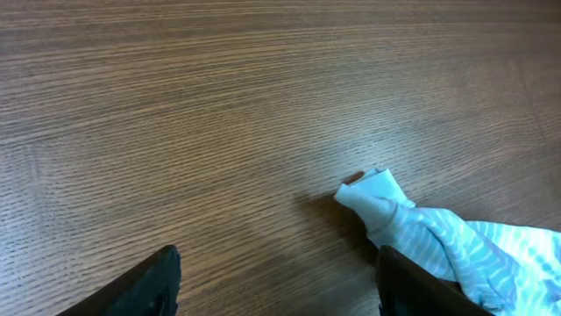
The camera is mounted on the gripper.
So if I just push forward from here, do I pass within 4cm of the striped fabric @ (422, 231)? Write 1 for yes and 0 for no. 0
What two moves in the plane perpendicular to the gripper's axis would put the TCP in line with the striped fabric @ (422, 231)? right by 9.1cm / down by 4.9cm
